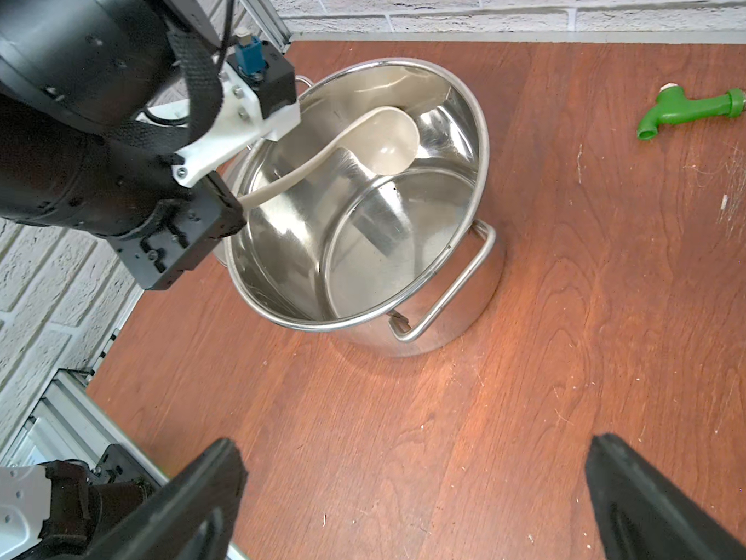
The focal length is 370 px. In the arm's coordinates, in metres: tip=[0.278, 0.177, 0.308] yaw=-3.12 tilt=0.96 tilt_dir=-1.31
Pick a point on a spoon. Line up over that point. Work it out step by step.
Spoon: pixel (382, 137)
Where the gripper would land: (521, 448)
Gap right in the picture ≈ -0.135 m
Gap up in the picture ≈ 0.338 m
Picture right, in the arm's axes = (cos(yaw), sin(yaw)) = (cos(-3.12), sin(-3.12)) = (-1.000, -0.022)
Picture up, in the arm's axes = (-sin(yaw), cos(yaw)) = (0.022, -1.000)
Move = gap right × picture right + gap up × picture up = -0.135 × (-1.000, -0.022) + 0.338 × (0.022, -1.000) = (0.142, -0.335) m
Goal = tip + move = (0.278, 0.177) + (0.142, -0.335) = (0.420, -0.158) m
Distance to move = √(0.142² + (-0.335)²) = 0.364 m
Lined up already (within 0.02 m)? 0.364 ≥ 0.02, so no
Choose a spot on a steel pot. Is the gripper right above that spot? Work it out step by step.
Steel pot: pixel (367, 258)
Where the gripper would land: (521, 448)
Gap right in the picture ≈ -0.176 m
Gap up in the picture ≈ 0.209 m
Picture right, in the arm's axes = (cos(yaw), sin(yaw)) = (cos(-3.12), sin(-3.12)) = (-1.000, -0.022)
Picture up, in the arm's axes = (-sin(yaw), cos(yaw)) = (0.022, -1.000)
Move = gap right × picture right + gap up × picture up = -0.176 × (-1.000, -0.022) + 0.209 × (0.022, -1.000) = (0.181, -0.205) m
Goal = tip + move = (0.278, 0.177) + (0.181, -0.205) = (0.459, -0.028) m
Distance to move = √(0.181² + (-0.205)²) = 0.273 m
Lined up (within 0.02 m)? 0.273 ≥ 0.02, so no
